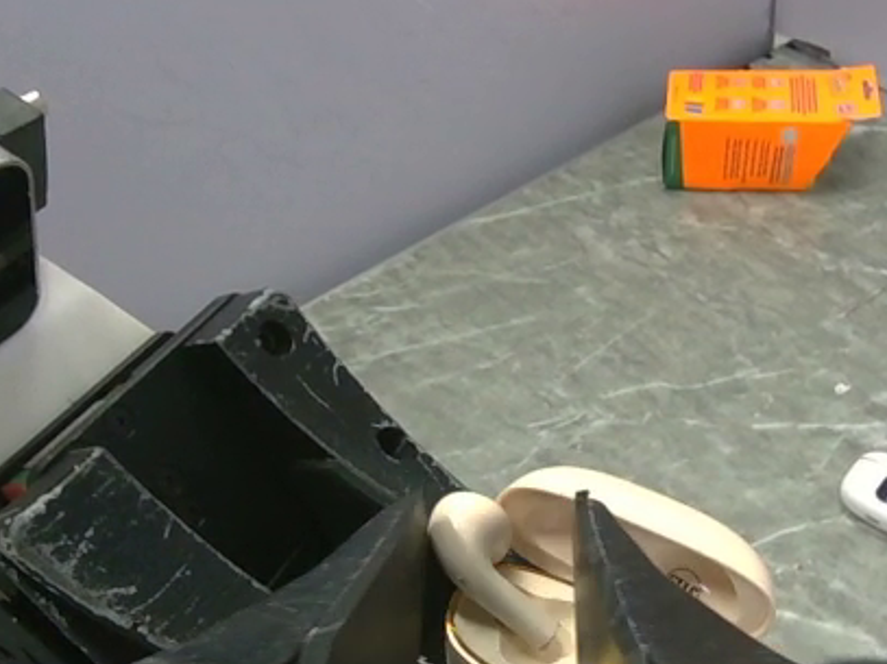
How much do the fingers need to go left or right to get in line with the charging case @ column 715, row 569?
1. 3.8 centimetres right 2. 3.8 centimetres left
1
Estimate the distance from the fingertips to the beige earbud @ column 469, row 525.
1.1 centimetres.
